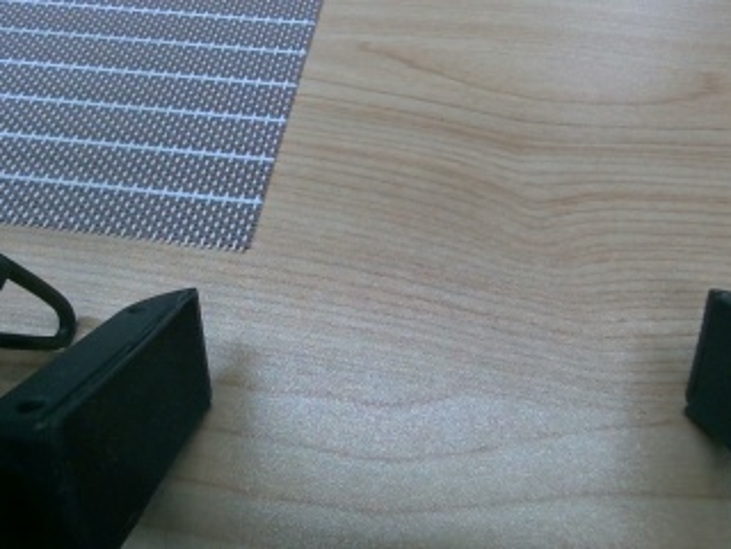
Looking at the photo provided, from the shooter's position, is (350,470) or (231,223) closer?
(350,470)

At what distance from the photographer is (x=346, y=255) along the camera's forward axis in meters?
0.112

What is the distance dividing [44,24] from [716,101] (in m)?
0.191

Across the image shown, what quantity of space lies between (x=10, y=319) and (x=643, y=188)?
0.145 metres

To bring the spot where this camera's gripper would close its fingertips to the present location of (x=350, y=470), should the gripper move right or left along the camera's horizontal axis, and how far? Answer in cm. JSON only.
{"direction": "left", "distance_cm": 2.0}

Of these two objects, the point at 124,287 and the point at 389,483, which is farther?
the point at 124,287

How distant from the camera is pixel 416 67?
0.446 feet

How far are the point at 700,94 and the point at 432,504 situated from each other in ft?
0.407

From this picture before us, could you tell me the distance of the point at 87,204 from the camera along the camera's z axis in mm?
122

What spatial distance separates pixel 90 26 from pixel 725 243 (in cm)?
18.0

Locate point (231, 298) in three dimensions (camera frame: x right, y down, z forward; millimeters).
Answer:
(-28, 5, 109)

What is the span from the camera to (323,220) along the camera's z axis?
116mm

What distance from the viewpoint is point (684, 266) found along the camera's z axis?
10.5 centimetres

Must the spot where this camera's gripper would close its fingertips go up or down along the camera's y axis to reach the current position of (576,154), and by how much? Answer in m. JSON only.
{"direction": "up", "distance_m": 0.036}

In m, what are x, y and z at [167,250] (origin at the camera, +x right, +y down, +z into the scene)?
(-0.044, -0.005, 0.115)

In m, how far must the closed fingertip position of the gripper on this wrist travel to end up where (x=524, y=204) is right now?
0.030

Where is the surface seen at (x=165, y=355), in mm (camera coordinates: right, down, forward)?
(-29, 12, 73)

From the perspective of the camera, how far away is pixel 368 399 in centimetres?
9.7

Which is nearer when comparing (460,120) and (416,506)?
(416,506)

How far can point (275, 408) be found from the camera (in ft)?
0.321

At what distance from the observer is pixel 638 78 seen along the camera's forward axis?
0.129 m

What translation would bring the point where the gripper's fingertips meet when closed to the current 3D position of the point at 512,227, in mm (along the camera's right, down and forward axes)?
(16, -17, 0)

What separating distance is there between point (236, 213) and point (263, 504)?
2.48 inches

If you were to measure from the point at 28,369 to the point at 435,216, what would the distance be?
9.1cm

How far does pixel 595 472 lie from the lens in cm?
8.8
